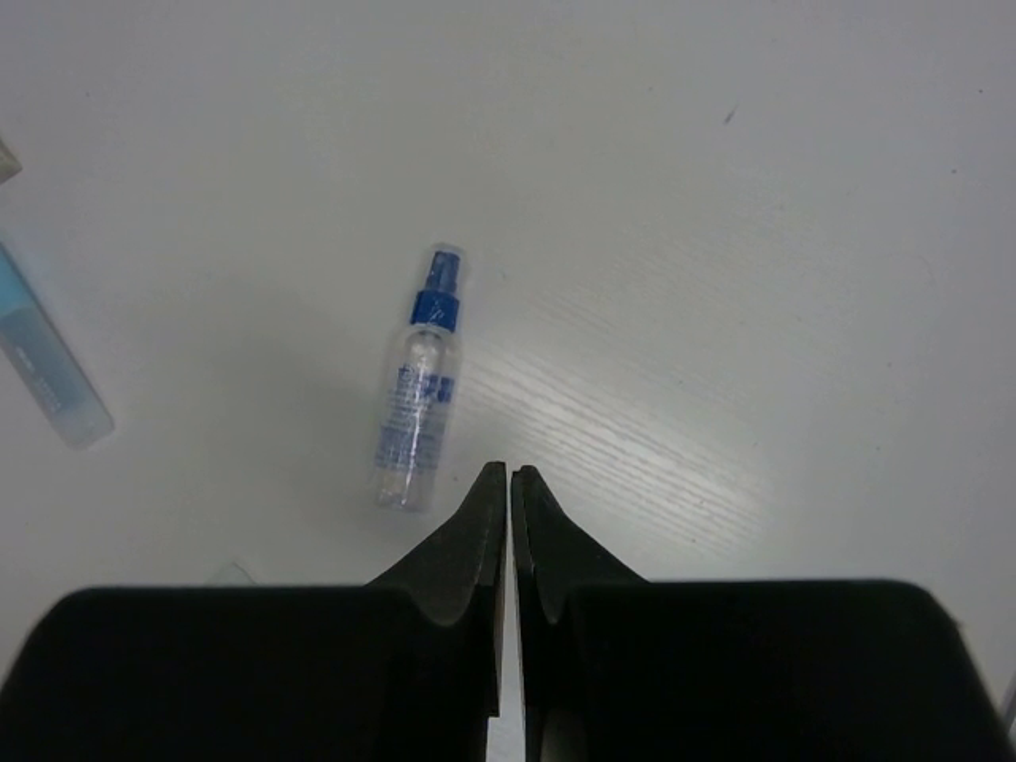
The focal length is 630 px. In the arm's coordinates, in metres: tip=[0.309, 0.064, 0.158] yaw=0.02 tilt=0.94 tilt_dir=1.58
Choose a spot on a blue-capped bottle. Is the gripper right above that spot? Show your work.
Blue-capped bottle: at (421, 377)
Spot straight below the gripper: (505, 458)
Gap right in the picture ≈ -0.039 m
Gap up in the picture ≈ 0.040 m
Picture right, in the arm's axes = (cos(yaw), sin(yaw)) = (cos(0.02), sin(0.02)) = (1.000, 0.020)
Picture up, in the arm's axes = (-sin(yaw), cos(yaw)) = (-0.020, 1.000)
Move = gap right × picture right + gap up × picture up = -0.039 × (1.000, 0.020) + 0.040 × (-0.020, 1.000) = (-0.040, 0.039) m
Target = tip + move = (0.309, 0.064) + (-0.040, 0.039) = (0.269, 0.103) m
Distance to move = √((-0.040)² + 0.039²) = 0.056 m
Lined up (within 0.02 m)? 0.056 ≥ 0.02, so no
